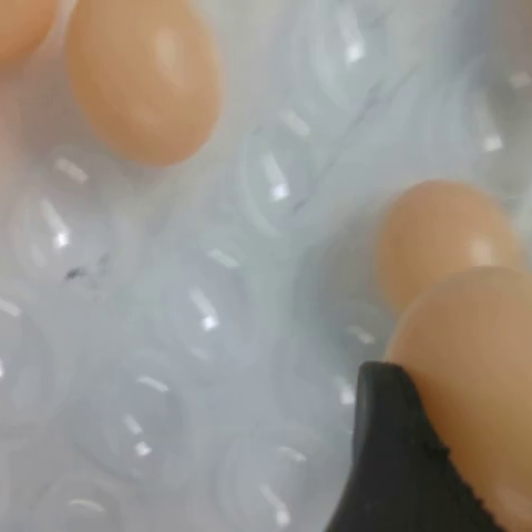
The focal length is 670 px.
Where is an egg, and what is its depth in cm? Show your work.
Location: (141, 55)
Edge pixels: (71, 83), (220, 83)
Apparent size = 220 − 71 = 149 px
Physical size ≈ 4.4 cm
Distance = focal length × physical size ÷ apparent size = 670 × 4.4 ÷ 149 = 19.8 cm
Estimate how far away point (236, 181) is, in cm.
23.8
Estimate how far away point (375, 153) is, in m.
0.24
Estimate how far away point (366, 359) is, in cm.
24.7
